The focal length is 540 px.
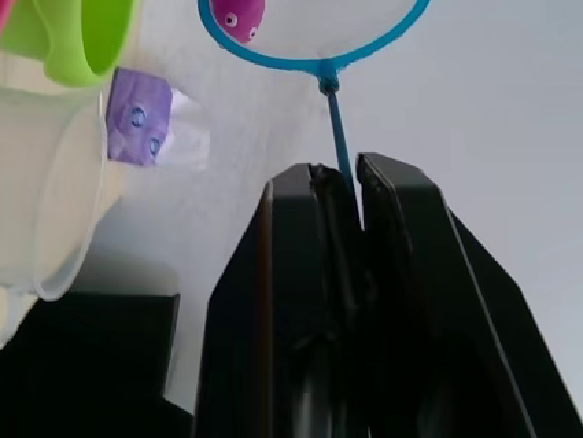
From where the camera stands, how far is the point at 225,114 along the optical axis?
742mm

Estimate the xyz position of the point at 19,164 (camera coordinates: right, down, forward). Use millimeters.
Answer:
(-113, -23, 220)

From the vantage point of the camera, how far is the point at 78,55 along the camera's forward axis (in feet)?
0.831

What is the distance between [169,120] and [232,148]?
11.3cm

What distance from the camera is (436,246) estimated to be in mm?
66

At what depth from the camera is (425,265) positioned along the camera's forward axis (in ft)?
0.209

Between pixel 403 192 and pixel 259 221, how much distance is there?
1.9 centimetres

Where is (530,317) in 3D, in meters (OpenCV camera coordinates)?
(0.028, 0.012, 0.064)

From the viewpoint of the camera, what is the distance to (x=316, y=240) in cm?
6.9

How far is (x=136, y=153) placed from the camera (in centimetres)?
65.5

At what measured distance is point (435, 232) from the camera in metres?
0.068

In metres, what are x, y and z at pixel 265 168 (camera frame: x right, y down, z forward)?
(-0.038, -0.074, 0.778)

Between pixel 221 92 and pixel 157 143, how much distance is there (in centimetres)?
12.3

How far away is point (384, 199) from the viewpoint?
7.2 centimetres

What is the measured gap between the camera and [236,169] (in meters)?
0.780
